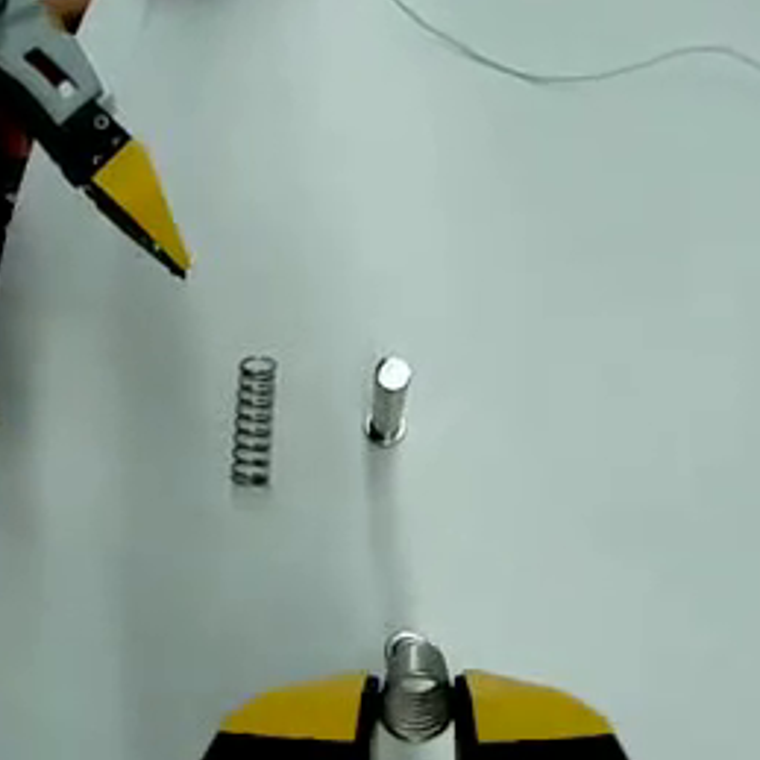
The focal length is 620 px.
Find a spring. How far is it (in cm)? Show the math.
Location: (253, 415)
Edge pixels: (249, 486), (257, 357)
Apparent span = √((257 − 249)² + (486 − 357)²) = 129 px
Physical span ≈ 5.4 cm
Depth = focal length × physical span / apparent span = 620 × 5.4 / 129 = 26.0 cm
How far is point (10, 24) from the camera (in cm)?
16.0
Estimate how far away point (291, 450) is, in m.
0.246
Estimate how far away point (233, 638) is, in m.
0.215
